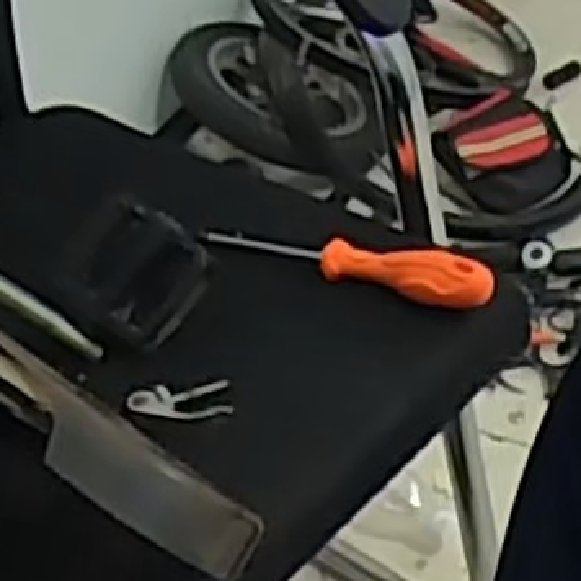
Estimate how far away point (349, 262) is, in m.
0.79
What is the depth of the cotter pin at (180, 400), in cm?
72.0
